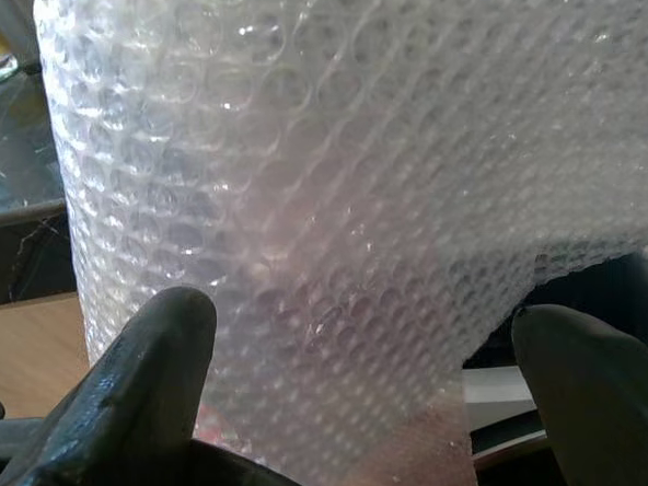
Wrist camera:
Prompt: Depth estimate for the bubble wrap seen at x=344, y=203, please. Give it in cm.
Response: 11.6

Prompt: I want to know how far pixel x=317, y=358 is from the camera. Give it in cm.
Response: 14.1

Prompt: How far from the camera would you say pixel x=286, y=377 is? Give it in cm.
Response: 14.0

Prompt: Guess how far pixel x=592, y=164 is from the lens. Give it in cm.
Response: 16.4

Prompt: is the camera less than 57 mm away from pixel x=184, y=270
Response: nope

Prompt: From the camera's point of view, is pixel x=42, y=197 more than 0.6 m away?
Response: nope

